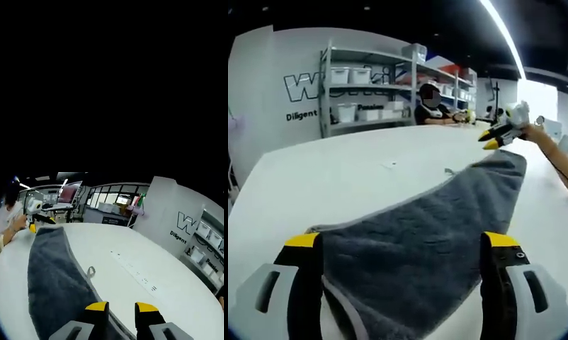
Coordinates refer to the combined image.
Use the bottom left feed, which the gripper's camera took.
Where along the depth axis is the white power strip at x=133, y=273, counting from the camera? Approx. 292 mm.
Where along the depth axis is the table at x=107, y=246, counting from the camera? Approx. 410 mm.
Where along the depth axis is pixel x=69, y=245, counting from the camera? Approx. 328 mm.
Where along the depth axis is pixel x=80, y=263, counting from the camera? Approx. 260 mm.
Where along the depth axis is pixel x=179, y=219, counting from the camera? Approx. 1668 mm.
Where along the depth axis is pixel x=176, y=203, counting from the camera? Approx. 1582 mm.
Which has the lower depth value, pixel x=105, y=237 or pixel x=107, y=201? Pixel x=105, y=237.
